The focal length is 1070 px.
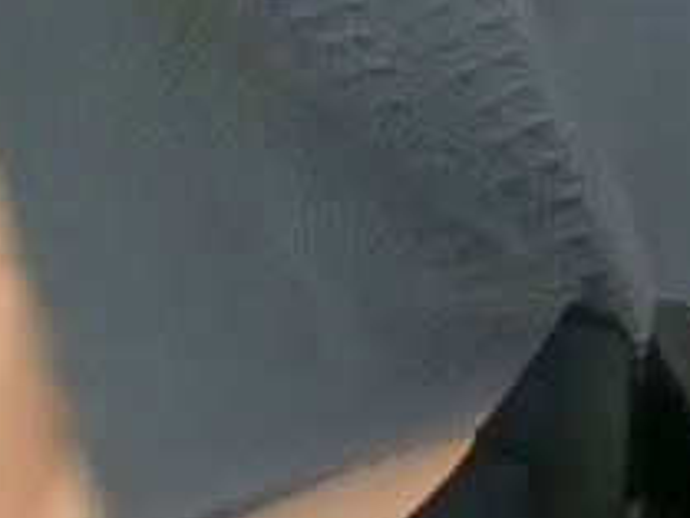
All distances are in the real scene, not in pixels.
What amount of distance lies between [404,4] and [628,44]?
169 millimetres

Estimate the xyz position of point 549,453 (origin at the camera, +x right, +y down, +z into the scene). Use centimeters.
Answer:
(1.4, 1.3, 7.3)

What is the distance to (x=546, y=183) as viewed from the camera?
0.12m

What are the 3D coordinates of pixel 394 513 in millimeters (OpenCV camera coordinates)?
(14, 66, 290)

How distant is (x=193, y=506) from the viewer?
0.30 m

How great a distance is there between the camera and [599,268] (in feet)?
0.37

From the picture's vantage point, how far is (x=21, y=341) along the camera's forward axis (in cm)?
32.8

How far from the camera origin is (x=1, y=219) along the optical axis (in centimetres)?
33.8

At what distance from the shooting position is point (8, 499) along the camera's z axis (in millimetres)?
321

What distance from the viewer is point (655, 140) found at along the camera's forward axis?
11.25 inches

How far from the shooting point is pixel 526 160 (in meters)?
0.12

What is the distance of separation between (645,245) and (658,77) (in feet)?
0.16

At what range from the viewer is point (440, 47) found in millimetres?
138

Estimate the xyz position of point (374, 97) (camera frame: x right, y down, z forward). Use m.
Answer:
(0.004, -0.022, 0.146)
